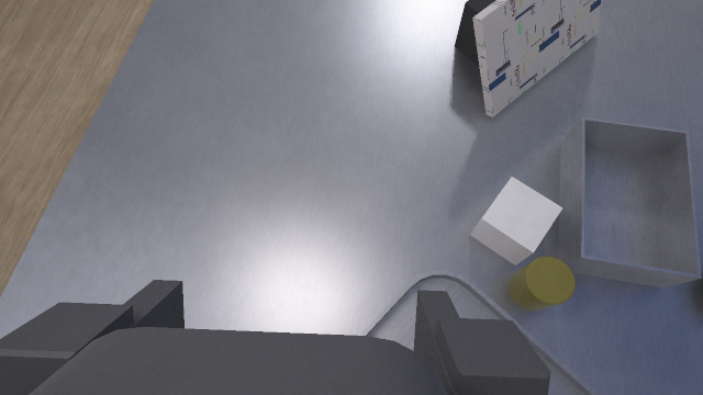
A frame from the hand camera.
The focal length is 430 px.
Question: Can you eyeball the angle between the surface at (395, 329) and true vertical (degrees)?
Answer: 90

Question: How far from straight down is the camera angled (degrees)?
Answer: 21

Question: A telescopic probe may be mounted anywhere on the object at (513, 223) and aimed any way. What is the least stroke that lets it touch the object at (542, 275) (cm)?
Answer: 0.5

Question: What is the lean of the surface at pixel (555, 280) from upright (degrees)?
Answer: 90

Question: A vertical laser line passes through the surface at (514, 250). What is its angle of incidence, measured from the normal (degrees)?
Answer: 90

